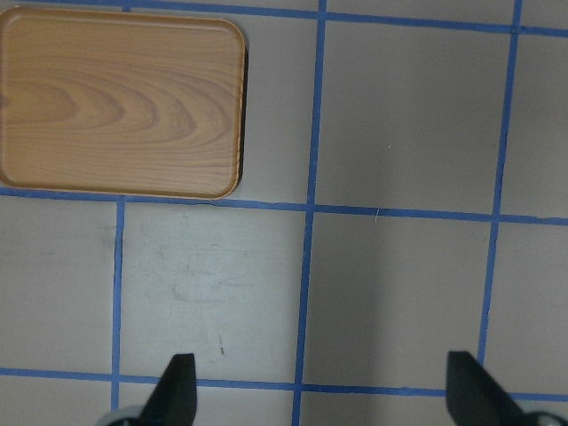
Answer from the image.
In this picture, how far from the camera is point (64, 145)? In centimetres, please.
51.6cm
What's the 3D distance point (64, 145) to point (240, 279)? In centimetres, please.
27.9cm
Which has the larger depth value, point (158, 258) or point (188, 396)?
point (158, 258)
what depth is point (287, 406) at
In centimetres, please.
54.7cm
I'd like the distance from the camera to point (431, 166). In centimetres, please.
52.6cm
